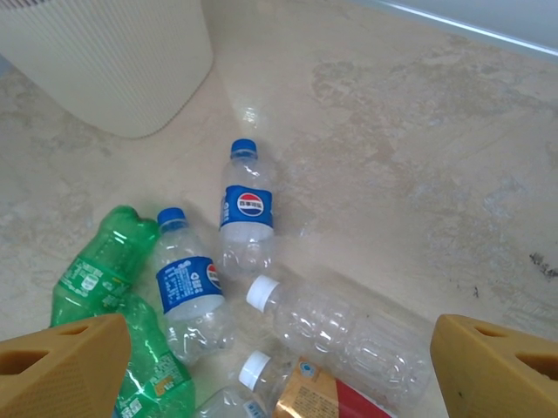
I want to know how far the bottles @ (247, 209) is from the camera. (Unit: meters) 0.340 m
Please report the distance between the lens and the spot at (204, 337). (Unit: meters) 0.296 m
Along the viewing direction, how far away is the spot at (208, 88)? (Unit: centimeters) 48.9 cm
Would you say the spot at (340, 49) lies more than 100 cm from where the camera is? no
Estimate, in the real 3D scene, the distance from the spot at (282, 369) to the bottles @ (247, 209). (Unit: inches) 5.8 in
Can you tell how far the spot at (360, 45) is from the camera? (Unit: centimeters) 49.1 cm
